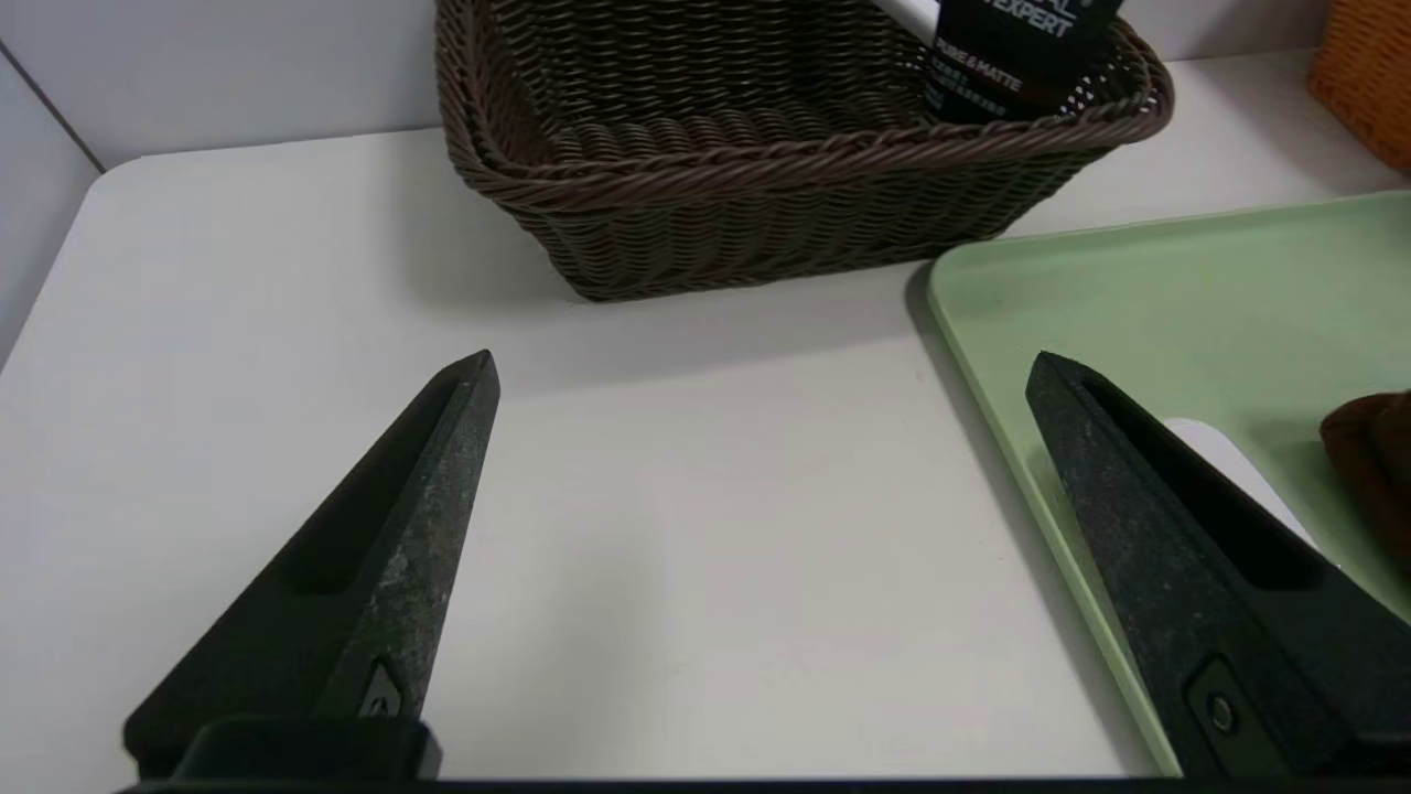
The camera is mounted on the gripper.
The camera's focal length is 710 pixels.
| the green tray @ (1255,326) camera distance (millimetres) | 338 |
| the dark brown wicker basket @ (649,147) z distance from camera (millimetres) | 398 |
